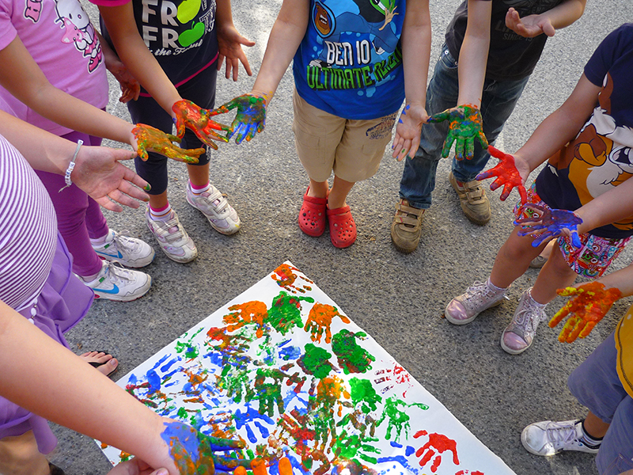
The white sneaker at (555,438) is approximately 0.08 m in width.
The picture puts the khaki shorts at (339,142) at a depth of 1.35 m.
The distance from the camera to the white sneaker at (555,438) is 1.21 m.
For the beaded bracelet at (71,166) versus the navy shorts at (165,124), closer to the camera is the beaded bracelet.
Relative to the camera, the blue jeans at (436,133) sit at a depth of 1.41 m.
